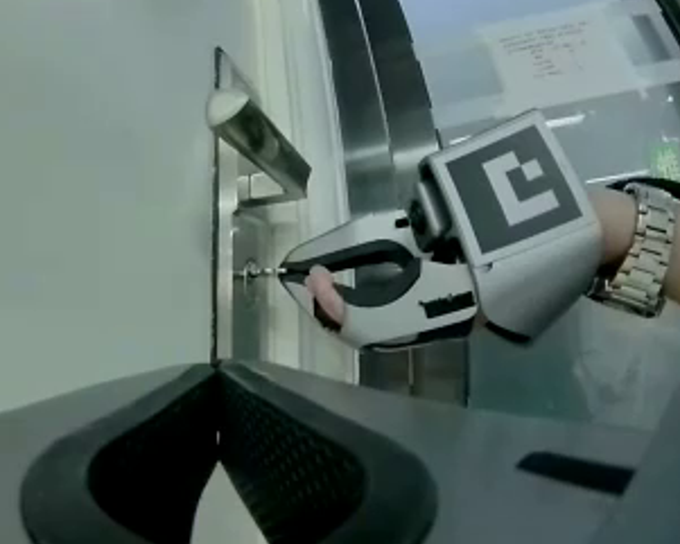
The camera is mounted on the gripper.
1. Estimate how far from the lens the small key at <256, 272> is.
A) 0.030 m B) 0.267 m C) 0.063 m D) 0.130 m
B)
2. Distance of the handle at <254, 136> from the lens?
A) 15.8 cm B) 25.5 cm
A)
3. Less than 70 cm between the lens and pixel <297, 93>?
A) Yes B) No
A)
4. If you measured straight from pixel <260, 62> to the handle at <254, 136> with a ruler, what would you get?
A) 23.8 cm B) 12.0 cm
A)
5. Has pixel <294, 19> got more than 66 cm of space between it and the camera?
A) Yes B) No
B)
